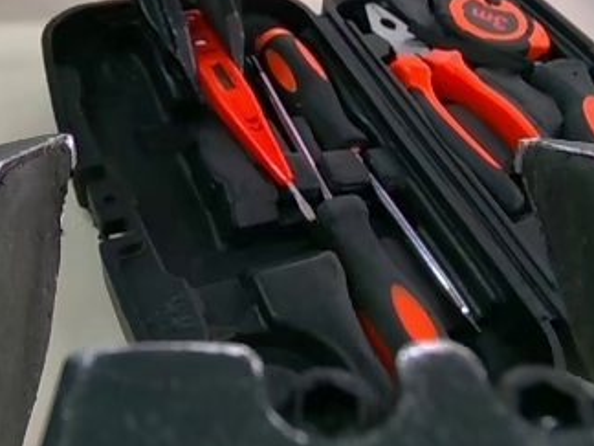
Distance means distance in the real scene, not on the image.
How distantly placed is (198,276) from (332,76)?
13.0 cm

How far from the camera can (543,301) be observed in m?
0.28

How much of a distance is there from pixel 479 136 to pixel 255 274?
0.14m

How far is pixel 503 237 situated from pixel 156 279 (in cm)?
13.8

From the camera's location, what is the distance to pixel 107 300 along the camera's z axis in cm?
27.0

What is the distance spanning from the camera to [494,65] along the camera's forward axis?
1.242ft

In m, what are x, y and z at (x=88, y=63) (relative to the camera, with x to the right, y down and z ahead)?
(-0.097, -0.074, 0.327)

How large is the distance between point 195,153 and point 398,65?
11.8cm

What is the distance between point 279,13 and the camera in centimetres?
37.5

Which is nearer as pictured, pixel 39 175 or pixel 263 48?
pixel 39 175

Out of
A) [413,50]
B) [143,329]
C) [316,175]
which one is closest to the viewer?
[143,329]

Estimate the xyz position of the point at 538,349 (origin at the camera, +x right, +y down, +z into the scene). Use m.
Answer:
(0.086, 0.044, 0.270)

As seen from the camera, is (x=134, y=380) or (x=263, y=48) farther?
(x=263, y=48)

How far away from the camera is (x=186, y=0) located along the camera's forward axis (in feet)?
1.07

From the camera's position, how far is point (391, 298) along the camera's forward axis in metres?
0.27

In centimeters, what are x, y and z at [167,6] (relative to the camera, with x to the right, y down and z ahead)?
(-5.5, -9.3, 30.0)

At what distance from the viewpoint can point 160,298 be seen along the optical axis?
24.7cm

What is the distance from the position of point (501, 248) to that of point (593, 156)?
0.703ft

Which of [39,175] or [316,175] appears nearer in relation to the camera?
[39,175]

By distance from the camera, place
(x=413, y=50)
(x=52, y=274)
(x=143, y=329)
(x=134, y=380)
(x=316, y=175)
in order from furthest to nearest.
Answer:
1. (x=413, y=50)
2. (x=316, y=175)
3. (x=143, y=329)
4. (x=52, y=274)
5. (x=134, y=380)

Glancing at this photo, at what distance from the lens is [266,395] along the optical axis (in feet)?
0.16

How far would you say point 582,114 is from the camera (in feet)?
1.16

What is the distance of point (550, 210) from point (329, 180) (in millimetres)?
207
